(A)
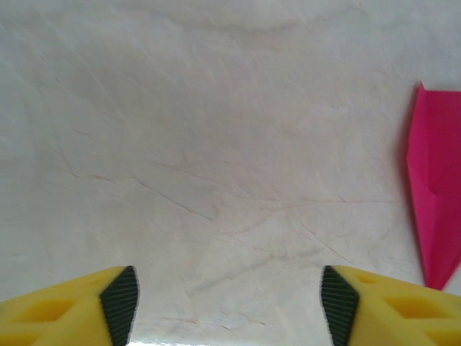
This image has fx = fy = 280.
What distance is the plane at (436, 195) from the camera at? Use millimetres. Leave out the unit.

259

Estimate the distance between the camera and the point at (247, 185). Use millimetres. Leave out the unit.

207

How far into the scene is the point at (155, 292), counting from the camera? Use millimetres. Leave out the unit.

179

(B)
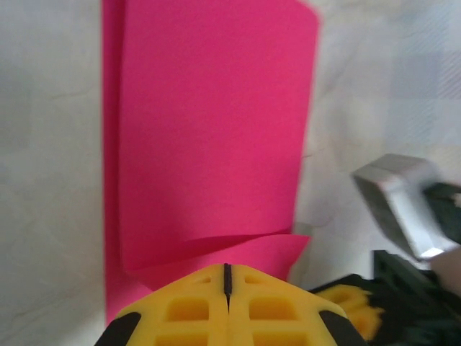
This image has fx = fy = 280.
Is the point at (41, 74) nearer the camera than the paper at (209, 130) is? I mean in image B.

Yes.

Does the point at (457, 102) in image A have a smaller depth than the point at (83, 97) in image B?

No.

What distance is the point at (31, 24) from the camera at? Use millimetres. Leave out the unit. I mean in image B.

65

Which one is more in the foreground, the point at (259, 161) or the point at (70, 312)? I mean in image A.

point at (70, 312)

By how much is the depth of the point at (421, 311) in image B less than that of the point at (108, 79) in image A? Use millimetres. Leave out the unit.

63

